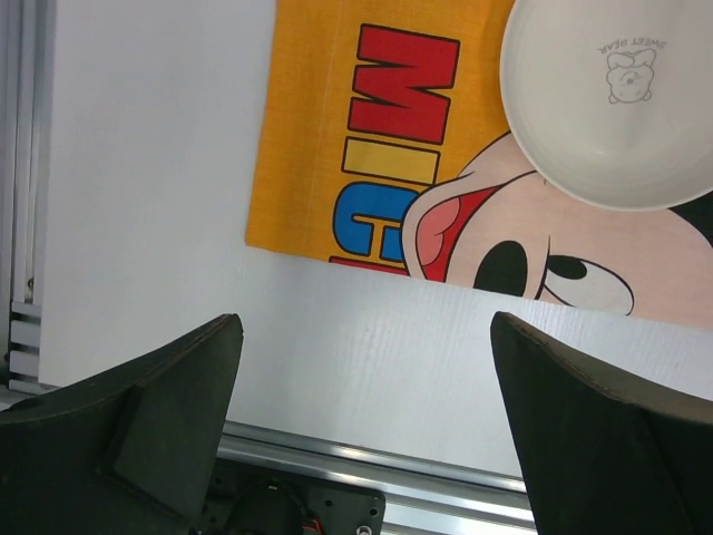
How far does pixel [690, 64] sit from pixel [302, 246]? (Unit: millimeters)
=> around 314 millimeters
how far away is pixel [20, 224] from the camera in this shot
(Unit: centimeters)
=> around 38.3 centimeters
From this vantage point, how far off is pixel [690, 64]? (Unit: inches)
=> around 12.2 inches
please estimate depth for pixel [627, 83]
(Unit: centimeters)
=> around 31.4 centimeters
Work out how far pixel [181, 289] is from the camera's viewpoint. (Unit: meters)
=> around 0.365 meters
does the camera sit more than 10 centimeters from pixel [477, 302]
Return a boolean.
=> true
